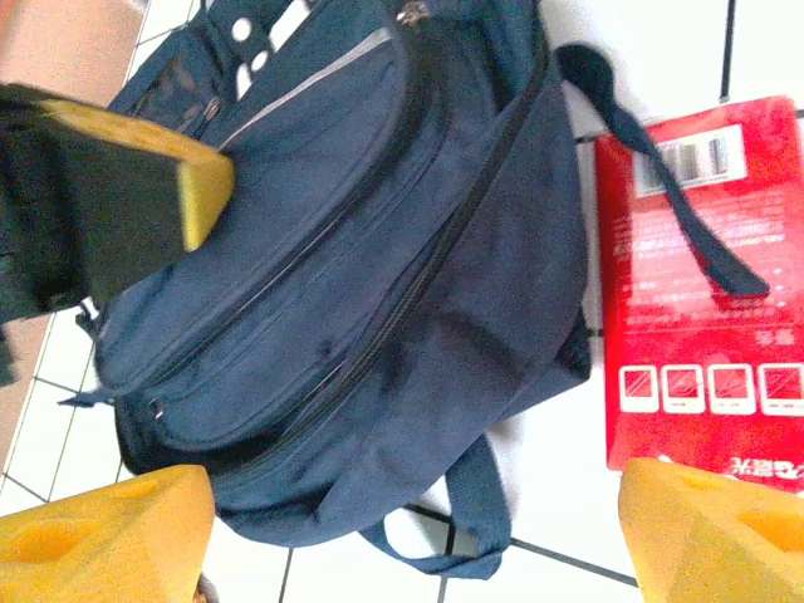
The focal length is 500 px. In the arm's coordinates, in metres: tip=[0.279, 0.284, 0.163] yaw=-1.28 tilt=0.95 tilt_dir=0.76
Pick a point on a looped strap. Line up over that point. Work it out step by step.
Looped strap: at (478, 503)
Where the gripper would land: (598, 484)
Gap right in the image ≈ -0.047 m
Gap up in the image ≈ -0.007 m
Image right, in the arm's axes = (cos(yaw), sin(yaw)) = (cos(-1.28), sin(-1.28)) = (0.287, -0.958)
Image up, in the arm's axes = (-sin(yaw), cos(yaw)) = (0.958, 0.287)
Move = gap right × image right + gap up × image up = -0.047 × (0.287, -0.958) + (-0.007) × (0.958, 0.287) = (-0.020, 0.043) m
Goal = tip + move = (0.279, 0.284) + (-0.020, 0.043) = (0.259, 0.327) m
Distance to move = √((-0.020)² + 0.043²) = 0.047 m
Already lined up (within 0.02 m)? 0.047 ≥ 0.02, so no
